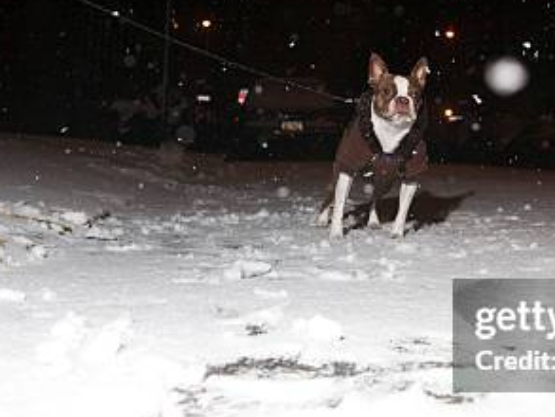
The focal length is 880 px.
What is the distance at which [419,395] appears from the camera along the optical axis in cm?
244

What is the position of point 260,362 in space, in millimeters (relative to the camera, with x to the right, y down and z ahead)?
(-51, 479, 2751)

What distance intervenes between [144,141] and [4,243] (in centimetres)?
1473

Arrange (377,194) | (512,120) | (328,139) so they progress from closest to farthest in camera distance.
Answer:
1. (377,194)
2. (328,139)
3. (512,120)

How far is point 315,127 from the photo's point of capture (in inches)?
772

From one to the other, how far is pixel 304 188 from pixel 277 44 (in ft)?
121

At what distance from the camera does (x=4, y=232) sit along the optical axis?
4993mm

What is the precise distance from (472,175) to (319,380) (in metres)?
12.1

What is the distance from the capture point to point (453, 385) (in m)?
2.55

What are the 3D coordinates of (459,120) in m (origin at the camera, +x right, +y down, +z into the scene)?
(5.40, -2.62, 25.86)

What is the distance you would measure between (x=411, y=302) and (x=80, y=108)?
21.5 meters

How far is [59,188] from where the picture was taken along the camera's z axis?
7.38m

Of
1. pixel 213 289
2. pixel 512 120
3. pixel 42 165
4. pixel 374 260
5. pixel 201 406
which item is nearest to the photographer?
pixel 201 406

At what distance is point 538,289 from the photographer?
400 centimetres

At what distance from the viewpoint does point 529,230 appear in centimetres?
649

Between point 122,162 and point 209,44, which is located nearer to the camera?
point 122,162

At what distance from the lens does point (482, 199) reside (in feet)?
31.1

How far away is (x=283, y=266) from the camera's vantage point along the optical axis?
4.67m

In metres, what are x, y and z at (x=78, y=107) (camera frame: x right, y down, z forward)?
(-5.30, -2.72, 24.14)

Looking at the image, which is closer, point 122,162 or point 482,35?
point 122,162

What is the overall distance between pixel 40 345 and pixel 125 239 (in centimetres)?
273

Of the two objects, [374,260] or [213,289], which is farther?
[374,260]

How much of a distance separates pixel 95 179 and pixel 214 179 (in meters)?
3.39
